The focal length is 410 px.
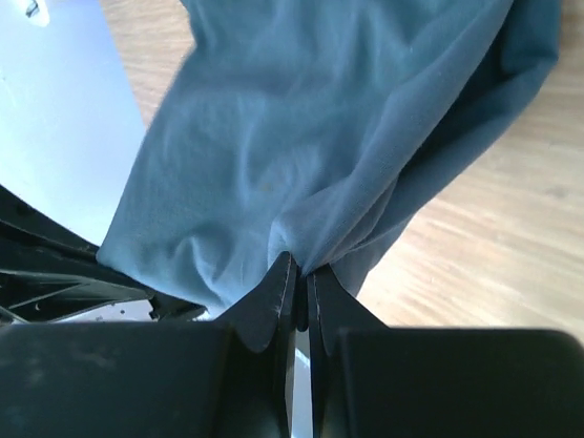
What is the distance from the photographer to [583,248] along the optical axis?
0.645 feet

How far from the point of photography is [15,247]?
222 mm

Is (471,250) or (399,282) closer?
(471,250)

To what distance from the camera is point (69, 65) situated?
0.731 m

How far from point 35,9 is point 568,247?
649 millimetres

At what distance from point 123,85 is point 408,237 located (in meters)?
0.690

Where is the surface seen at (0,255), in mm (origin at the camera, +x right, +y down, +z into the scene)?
(-150, 19, 217)

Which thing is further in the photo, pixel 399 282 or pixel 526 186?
pixel 399 282

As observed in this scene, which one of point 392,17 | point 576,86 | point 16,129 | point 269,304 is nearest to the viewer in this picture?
point 269,304

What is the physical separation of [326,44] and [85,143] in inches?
26.99

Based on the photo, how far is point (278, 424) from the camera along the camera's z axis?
2.75 inches

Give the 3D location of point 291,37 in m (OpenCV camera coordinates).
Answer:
(0.000, -0.118, 0.264)

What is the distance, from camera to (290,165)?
240 millimetres

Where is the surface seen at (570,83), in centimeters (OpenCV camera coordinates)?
(12.0, -5.8, 16.8)

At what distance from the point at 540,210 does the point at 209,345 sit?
220 mm

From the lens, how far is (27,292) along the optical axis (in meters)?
0.245

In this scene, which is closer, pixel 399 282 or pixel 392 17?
pixel 392 17

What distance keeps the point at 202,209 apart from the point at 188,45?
0.288m

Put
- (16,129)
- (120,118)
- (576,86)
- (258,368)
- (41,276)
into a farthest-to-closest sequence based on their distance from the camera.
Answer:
(120,118) > (16,129) > (41,276) > (576,86) > (258,368)

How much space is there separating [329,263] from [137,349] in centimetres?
10.0

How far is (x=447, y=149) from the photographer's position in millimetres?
192

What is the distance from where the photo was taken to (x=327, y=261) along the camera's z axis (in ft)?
0.422

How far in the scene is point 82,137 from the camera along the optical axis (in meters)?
0.786
